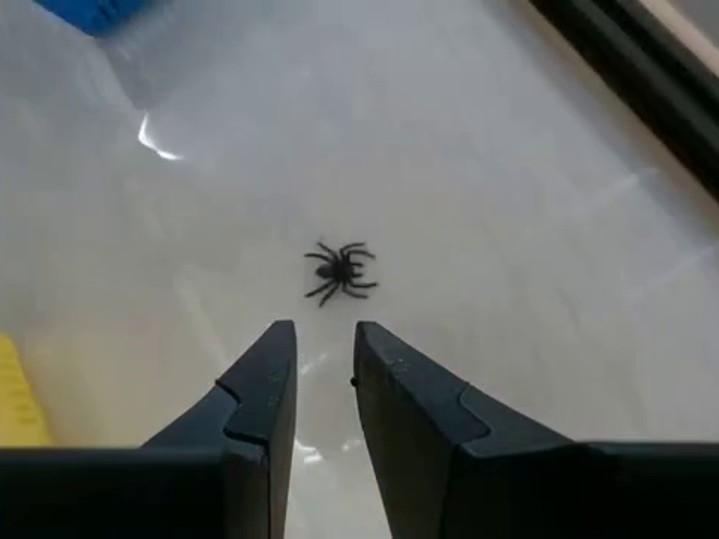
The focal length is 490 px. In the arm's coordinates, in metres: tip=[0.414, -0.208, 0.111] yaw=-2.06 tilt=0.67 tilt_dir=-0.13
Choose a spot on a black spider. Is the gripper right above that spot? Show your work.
Black spider: at (336, 270)
Spot straight below the gripper: (381, 375)
Error right in the image: about -0.018 m
Error up in the image: about 0.046 m
Image right, in the arm's axes = (cos(yaw), sin(yaw)) = (cos(-2.06), sin(-2.06)) = (-0.470, -0.883)
Image up, in the arm's axes = (-sin(yaw), cos(yaw)) = (0.883, -0.470)
Move = error right * image right + error up * image up = -0.018 * (-0.470, -0.883) + 0.046 * (0.883, -0.470) = (0.049, -0.006) m
New position = tip + move = (0.414, -0.208) + (0.049, -0.006) = (0.463, -0.214) m
Distance to move = sqrt(0.049^2 + (-0.006)^2) = 0.049 m
Lined up (within 0.02 m)? 0.049 >= 0.02, so no
